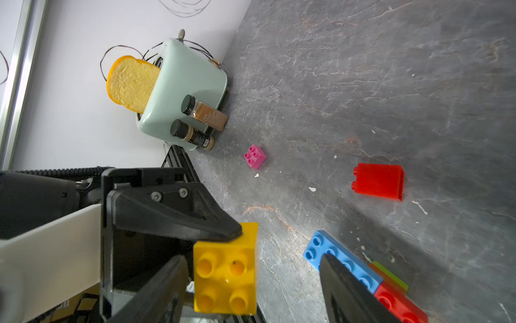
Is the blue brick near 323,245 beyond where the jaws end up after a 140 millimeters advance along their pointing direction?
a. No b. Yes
a. No
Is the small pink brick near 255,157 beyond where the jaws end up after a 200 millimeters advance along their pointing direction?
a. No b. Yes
b. Yes
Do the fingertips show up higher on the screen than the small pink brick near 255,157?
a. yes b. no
b. no
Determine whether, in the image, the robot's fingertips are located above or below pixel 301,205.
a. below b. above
a. below
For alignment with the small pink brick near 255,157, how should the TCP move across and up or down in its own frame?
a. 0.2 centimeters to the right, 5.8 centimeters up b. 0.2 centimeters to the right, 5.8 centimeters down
b. 0.2 centimeters to the right, 5.8 centimeters down
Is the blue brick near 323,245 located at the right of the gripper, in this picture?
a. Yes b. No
a. Yes
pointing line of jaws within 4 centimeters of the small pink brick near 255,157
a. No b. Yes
a. No
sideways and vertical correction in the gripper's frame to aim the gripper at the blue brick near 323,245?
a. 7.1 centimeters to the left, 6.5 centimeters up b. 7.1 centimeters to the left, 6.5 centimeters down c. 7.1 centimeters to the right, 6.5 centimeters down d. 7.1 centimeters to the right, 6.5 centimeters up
c. 7.1 centimeters to the right, 6.5 centimeters down
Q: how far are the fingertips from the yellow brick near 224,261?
1.6 centimeters
